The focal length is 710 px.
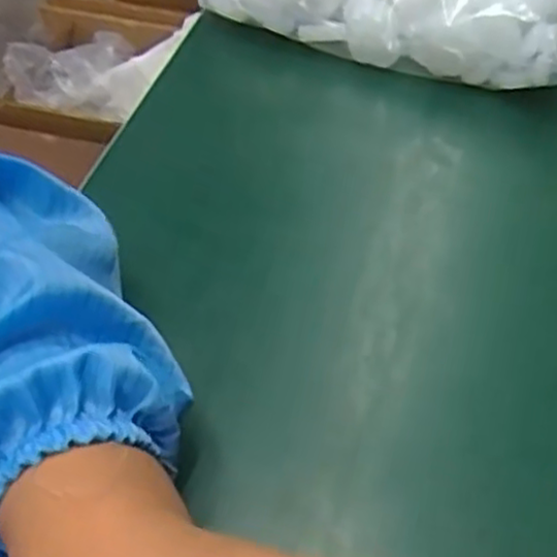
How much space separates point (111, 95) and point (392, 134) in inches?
17.62

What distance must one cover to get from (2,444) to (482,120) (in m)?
0.357

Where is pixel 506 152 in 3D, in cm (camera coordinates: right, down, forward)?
(14.5, -8.0, 44.0)

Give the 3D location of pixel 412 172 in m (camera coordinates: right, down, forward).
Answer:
(0.084, -0.065, 0.436)

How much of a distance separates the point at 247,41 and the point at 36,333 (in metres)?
0.324

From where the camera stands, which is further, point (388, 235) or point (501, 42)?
point (501, 42)

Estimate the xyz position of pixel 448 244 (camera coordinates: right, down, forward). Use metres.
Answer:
(0.096, -0.019, 0.391)

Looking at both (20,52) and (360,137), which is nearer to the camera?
(360,137)

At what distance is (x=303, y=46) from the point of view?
51.9cm

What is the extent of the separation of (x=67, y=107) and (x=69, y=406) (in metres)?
0.668

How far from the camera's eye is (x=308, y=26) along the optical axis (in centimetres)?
50.5

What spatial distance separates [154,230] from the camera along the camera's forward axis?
396 mm

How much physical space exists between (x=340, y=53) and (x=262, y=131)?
89 mm

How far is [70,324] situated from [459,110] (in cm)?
31.0

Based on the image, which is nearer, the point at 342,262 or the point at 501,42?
the point at 342,262

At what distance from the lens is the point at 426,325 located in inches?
14.07

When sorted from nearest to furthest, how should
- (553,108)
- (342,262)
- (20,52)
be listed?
(342,262), (553,108), (20,52)

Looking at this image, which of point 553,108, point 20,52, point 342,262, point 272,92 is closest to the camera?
point 342,262

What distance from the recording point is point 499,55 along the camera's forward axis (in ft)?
1.526

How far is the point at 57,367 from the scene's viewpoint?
0.240 metres

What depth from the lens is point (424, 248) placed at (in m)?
0.392

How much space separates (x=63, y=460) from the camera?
228 mm

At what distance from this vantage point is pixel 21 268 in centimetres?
27.1
